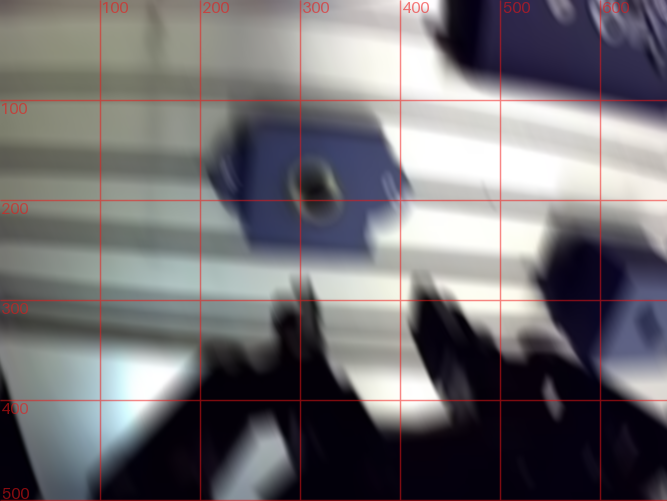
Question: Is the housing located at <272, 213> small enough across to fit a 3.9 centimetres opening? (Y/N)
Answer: N

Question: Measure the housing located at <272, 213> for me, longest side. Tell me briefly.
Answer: Probably 11.8 centimetres.

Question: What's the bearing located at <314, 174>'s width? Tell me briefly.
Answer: Around 2.8 centimetres across.

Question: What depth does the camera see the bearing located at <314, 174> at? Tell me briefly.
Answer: 27.9 centimetres, roughly.

